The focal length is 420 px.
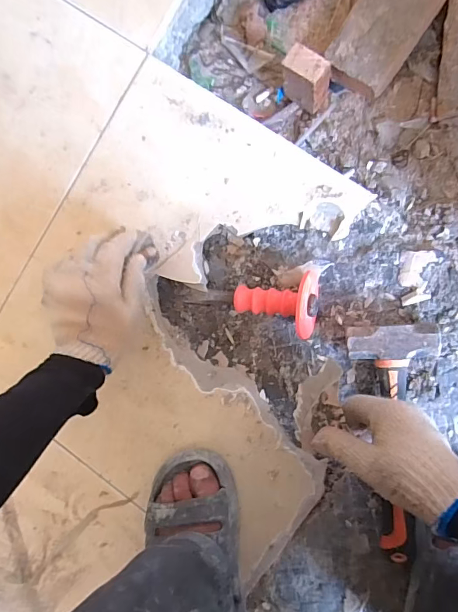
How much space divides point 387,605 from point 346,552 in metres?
0.078

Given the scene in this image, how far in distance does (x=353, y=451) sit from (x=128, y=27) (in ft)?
1.910

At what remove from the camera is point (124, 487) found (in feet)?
1.834

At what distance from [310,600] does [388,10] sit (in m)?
0.761

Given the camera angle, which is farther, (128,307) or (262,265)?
(262,265)

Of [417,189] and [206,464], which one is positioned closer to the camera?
[206,464]

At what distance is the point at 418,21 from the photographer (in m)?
0.540

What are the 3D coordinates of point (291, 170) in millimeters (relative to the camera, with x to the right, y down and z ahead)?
(77, -163, 521)

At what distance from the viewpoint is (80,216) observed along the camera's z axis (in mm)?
578

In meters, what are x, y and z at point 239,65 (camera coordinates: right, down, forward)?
(0.017, -0.341, 0.622)

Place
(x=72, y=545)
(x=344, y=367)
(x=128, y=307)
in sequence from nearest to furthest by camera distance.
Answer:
1. (x=128, y=307)
2. (x=344, y=367)
3. (x=72, y=545)

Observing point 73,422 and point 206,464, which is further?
point 73,422

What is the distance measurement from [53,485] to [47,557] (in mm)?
102

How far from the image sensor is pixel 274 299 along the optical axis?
0.488 meters

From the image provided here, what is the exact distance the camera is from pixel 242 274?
0.544 metres

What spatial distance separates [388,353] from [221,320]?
0.210m

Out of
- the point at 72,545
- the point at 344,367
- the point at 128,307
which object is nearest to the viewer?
the point at 128,307

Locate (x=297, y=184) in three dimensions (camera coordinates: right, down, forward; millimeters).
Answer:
(84, -146, 518)

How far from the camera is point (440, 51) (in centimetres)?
56.0

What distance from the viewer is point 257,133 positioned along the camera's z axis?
53.2cm

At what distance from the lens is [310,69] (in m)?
0.527

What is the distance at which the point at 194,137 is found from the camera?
548 millimetres

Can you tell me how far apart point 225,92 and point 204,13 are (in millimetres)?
110
